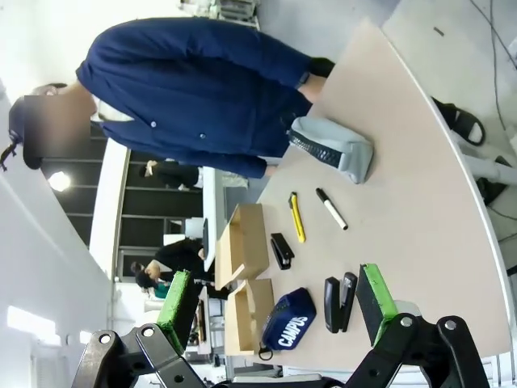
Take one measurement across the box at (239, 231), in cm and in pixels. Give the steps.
Actual span ~ 25.8 cm
Endpoints: (238, 205), (242, 279)
Span in pixels = sqrt((242 - 238)**2 + (279 - 205)**2) = 74 px
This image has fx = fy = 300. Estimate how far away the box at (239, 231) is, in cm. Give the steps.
Depth = focal length * actual span / span in pixels = 300 * 25.8 / 74 = 104.6 cm
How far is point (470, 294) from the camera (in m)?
0.278
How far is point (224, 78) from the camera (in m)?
0.720
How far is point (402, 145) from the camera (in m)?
0.411
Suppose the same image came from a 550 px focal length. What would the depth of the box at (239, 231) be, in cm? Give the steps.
Depth = focal length * actual span / span in pixels = 550 * 25.8 / 74 = 191.8 cm
